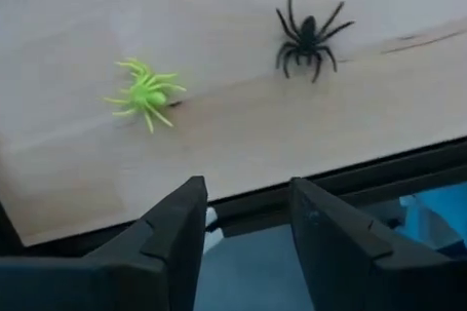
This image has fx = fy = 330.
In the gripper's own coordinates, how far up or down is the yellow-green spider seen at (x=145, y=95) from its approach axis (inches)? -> 0.8 in up
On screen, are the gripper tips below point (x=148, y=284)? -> No
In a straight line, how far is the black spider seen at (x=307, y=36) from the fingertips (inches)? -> 2.9 in
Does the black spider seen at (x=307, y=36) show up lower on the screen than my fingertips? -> No
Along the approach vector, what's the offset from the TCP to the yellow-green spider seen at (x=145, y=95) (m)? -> 0.055 m
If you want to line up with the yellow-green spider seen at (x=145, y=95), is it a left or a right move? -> Left
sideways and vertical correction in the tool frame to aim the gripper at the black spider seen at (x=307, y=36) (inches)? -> 1.1 in right, 1.8 in up
